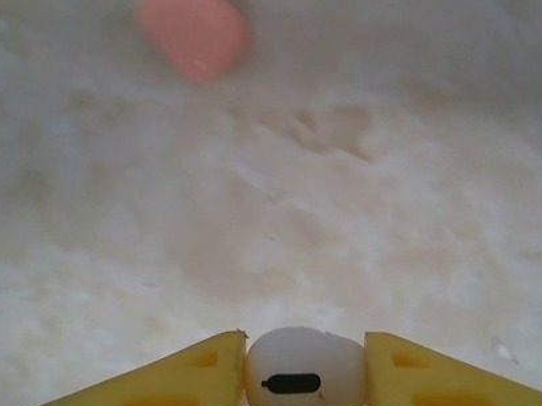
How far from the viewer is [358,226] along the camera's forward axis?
25.3 cm

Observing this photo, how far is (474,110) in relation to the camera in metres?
0.237

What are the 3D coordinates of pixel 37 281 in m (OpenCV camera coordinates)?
(-0.131, 0.044, 0.306)

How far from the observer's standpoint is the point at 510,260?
9.11 inches

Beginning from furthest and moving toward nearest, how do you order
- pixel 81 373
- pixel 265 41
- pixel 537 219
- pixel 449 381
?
pixel 81 373
pixel 265 41
pixel 537 219
pixel 449 381

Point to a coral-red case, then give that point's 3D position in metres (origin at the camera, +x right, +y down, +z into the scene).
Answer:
(193, 21), at (-0.039, -0.091, 0.259)

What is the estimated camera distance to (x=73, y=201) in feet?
0.987

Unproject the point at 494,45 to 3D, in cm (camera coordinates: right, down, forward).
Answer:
(10.5, -7.4, 23.5)

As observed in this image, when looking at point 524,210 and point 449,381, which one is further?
point 524,210

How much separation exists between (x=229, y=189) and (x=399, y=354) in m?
0.197

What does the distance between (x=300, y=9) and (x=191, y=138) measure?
8.9cm

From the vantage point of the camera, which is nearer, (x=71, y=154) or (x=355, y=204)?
(x=355, y=204)

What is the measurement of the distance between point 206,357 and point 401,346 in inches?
1.23

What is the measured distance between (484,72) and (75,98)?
0.223 meters

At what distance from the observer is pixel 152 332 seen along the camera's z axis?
284 millimetres

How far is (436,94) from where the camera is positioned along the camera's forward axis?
243 mm

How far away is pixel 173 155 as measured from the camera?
283mm

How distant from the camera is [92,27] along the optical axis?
11.85 inches
